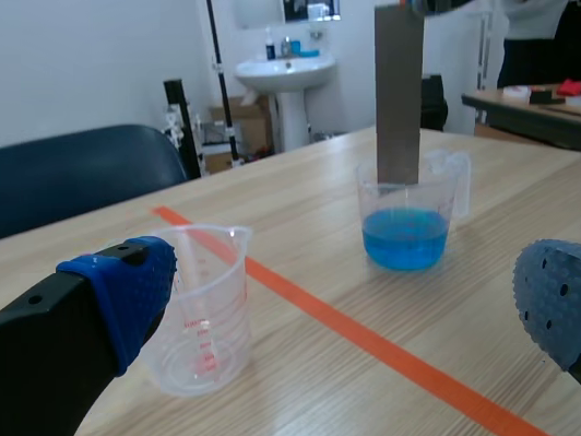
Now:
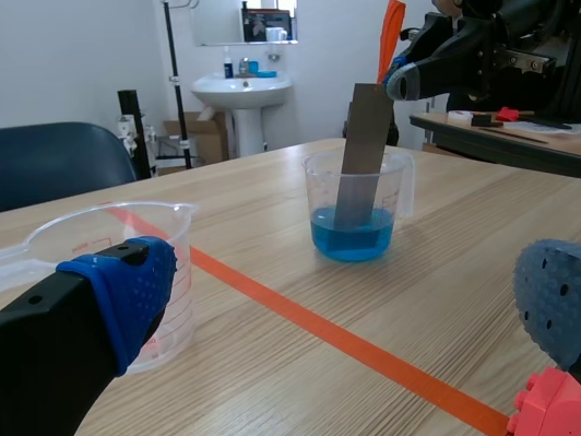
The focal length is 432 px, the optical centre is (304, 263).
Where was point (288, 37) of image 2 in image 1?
[331, 13]
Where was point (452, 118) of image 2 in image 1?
[508, 96]
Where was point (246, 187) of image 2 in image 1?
[294, 185]
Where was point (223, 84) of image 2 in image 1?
[266, 67]
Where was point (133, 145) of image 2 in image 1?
[180, 135]
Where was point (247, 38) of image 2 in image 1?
[288, 17]
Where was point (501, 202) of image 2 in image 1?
[564, 196]
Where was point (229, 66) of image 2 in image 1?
[271, 47]
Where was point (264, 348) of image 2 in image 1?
[320, 367]
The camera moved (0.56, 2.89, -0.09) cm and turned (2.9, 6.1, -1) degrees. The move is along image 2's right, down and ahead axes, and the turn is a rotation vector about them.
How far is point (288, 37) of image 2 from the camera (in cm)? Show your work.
Match in image 1: (331, 13)
Lens distortion: small
Corrected for the turn = (331, 13) rotated by (-2.9, -6.1, 1) degrees = (289, 42)
Shift in y = 42 - 37 = 5 px, too small to triangulate
Estimated depth ≈ 257.3 cm
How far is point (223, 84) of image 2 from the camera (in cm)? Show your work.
Match in image 1: (266, 67)
Lens distortion: small
Corrected for the turn = (266, 67) rotated by (-2.9, -6.1, 1) degrees = (224, 89)
Shift in y = 89 - 84 = 5 px, too small to triangulate
Estimated depth ≈ 237.8 cm
